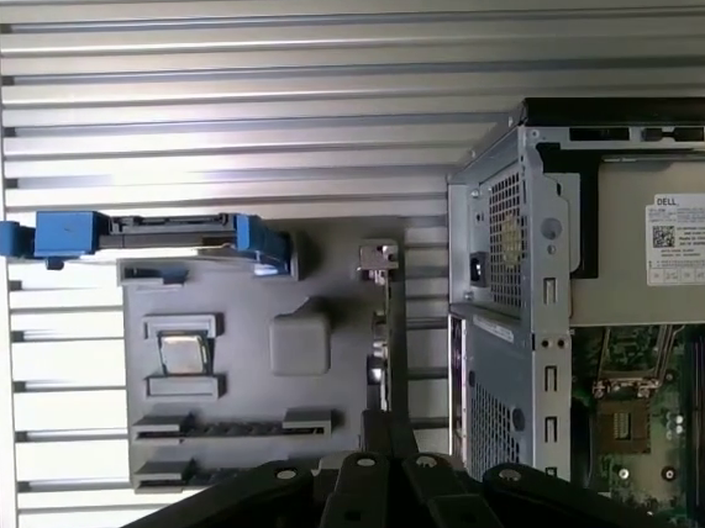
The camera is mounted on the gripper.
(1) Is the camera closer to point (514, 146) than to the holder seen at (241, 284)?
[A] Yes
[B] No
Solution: [A]
